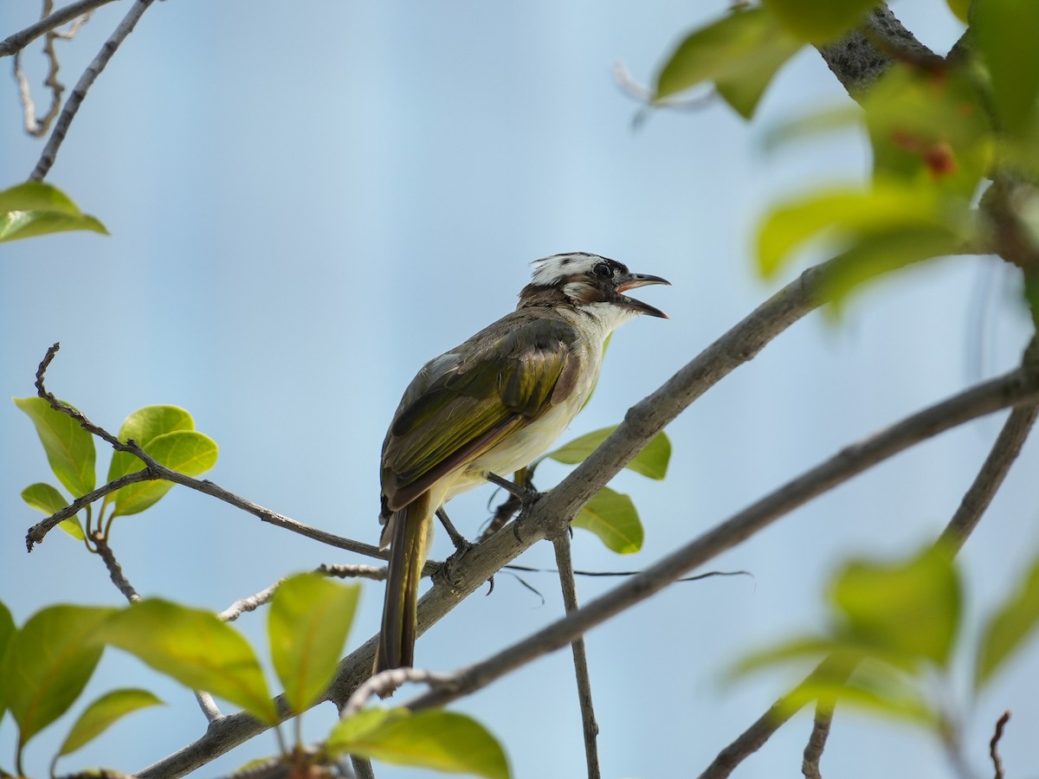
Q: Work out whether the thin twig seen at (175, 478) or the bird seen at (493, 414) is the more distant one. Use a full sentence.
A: Ranking the thin twig seen at (175, 478) and the bird seen at (493, 414) by depth, the farther comes out as the bird.
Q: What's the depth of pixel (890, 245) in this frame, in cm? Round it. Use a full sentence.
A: The camera sees pixel (890, 245) at a depth of 30 centimeters.
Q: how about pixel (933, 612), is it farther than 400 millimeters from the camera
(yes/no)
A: No
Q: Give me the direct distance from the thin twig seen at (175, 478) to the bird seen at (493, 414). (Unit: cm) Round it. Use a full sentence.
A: The distance of the thin twig seen at (175, 478) from the bird seen at (493, 414) is about 16 centimeters.
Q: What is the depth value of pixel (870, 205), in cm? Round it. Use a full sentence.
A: The range from the camera to pixel (870, 205) is 30 centimeters.
